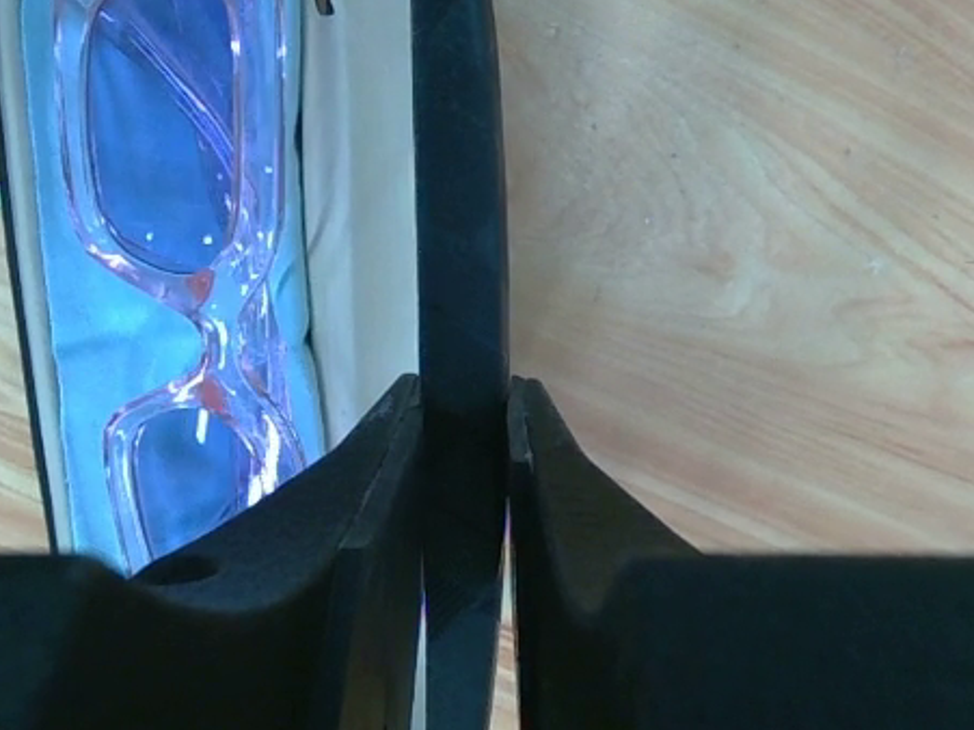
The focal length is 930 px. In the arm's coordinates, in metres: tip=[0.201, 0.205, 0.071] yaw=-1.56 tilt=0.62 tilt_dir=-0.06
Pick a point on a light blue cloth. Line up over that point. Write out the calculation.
Light blue cloth: at (124, 344)
Spot straight below the gripper: (470, 401)
Error right in the picture ~ -0.061 m
Error up in the picture ~ 0.004 m
Picture right, in the arm's axes = (cos(yaw), sin(yaw)) = (cos(-1.56), sin(-1.56)) = (0.011, -1.000)
Picture up, in the arm's axes = (-sin(yaw), cos(yaw)) = (1.000, 0.011)
Move = error right * picture right + error up * picture up = -0.061 * (0.011, -1.000) + 0.004 * (1.000, 0.011) = (0.003, 0.061) m
Target = tip + move = (0.201, 0.205) + (0.003, 0.061) = (0.204, 0.266) m
Length of the move = sqrt(0.003**2 + 0.061**2) = 0.061 m
Lined up already (within 0.02 m)? 0.061 >= 0.02, so no
